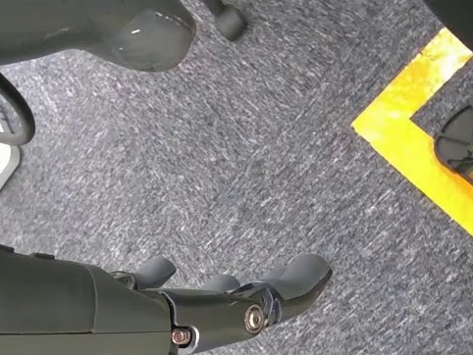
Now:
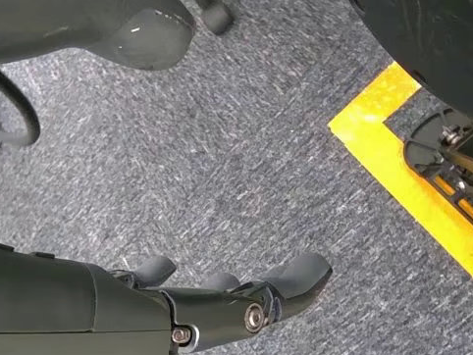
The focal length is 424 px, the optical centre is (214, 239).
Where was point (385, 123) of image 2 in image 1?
[412, 119]
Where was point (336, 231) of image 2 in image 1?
[366, 234]
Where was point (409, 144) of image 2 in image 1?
[440, 139]
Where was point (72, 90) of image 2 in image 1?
[87, 106]
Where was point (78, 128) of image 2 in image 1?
[95, 143]
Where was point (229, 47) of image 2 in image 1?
[244, 52]
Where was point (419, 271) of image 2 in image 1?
[459, 271]
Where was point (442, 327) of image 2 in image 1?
out of view
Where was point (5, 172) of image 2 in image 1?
[25, 190]
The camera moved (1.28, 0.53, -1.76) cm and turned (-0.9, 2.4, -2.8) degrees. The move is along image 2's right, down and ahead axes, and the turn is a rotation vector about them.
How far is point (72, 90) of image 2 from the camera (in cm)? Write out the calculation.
In image 1: (87, 106)
Lens distortion: small
Without the rotation = (87, 106) rotated by (0.9, -2.4, 2.8) degrees = (74, 90)
Disparity in x = 74 - 72 = 2 px, too small to triangulate
Depth ~ 101.8 cm
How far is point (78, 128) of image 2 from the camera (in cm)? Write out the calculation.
In image 1: (95, 143)
Lens distortion: small
Without the rotation = (95, 143) rotated by (0.9, -2.4, 2.8) degrees = (80, 128)
Disparity in x = 80 - 78 = 2 px, too small to triangulate
Depth ~ 99.5 cm
